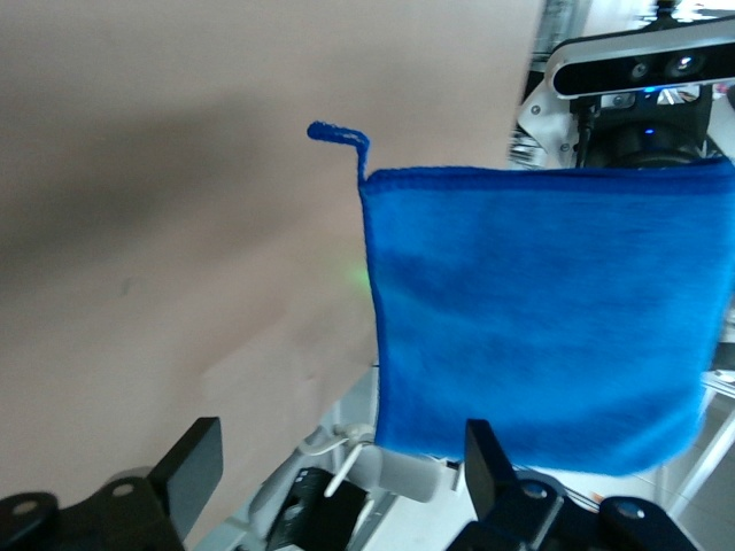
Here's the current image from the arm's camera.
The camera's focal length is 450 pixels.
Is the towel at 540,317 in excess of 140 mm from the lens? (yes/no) yes
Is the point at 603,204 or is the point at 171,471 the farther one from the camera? the point at 603,204
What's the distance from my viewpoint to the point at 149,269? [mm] ~474 mm
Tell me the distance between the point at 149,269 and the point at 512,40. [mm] ~1107 mm
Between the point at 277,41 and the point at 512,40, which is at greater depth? the point at 512,40
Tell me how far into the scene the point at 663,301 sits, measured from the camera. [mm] ~194 mm
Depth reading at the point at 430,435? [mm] ~228 mm
